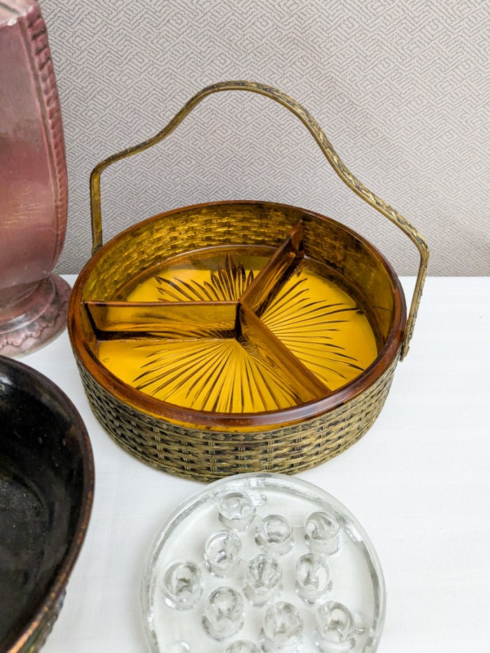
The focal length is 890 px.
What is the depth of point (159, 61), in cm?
61.3
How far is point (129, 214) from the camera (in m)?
0.694
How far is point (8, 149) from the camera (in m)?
0.510
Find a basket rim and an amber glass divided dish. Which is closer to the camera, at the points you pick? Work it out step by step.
Basket rim: pixel (233, 418), depth ≈ 47.8 cm
Amber glass divided dish: pixel (239, 328), depth ≈ 57.6 cm
Comparison: 47.8 < 57.6
Closer: basket rim
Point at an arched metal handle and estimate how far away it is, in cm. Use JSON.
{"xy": [323, 148], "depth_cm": 51.8}
